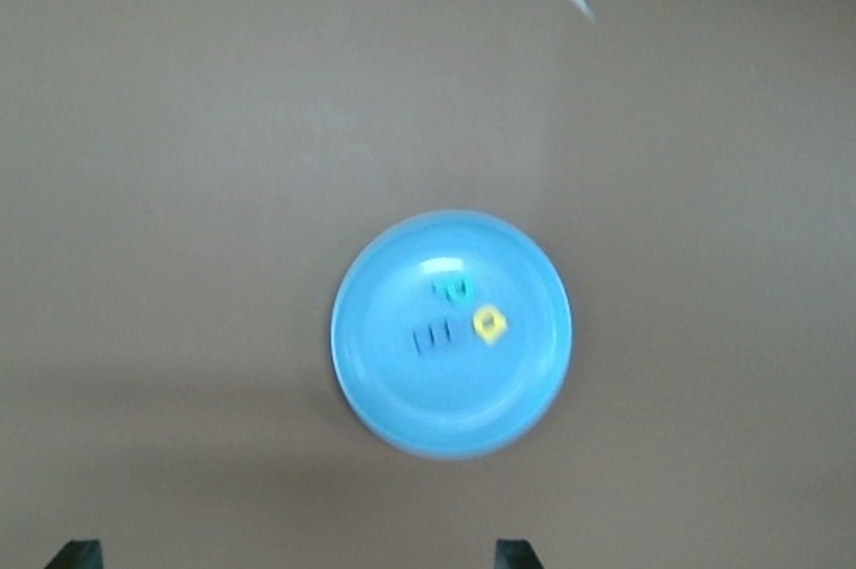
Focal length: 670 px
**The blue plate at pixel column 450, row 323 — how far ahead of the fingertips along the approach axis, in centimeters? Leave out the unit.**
39.2

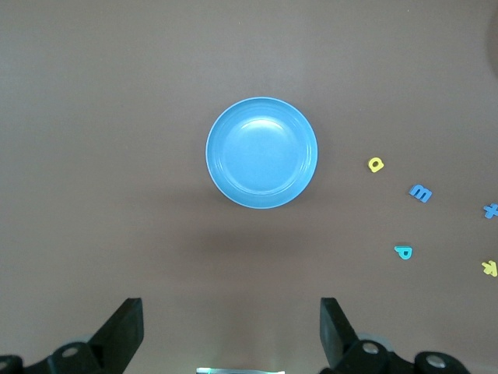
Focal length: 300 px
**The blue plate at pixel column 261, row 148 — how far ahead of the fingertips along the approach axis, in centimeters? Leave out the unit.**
39.7

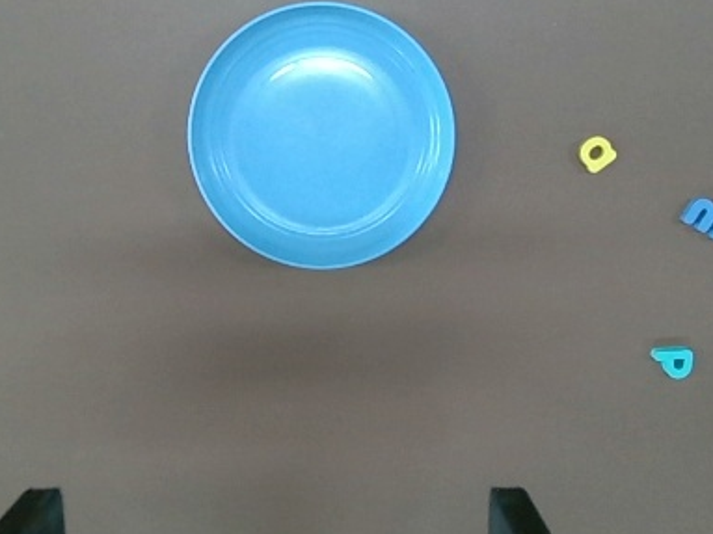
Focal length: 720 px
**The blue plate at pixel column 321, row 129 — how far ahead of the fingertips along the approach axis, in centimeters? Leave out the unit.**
39.8

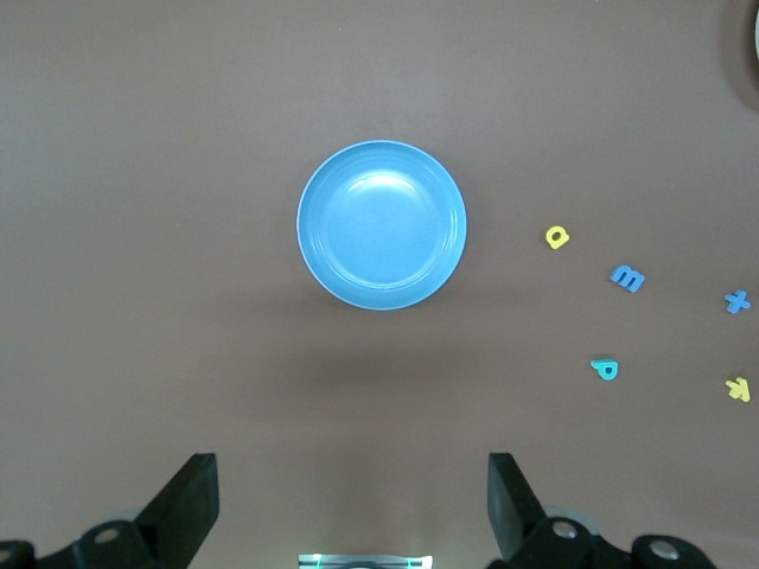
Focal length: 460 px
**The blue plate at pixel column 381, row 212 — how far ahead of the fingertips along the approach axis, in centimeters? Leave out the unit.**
39.9

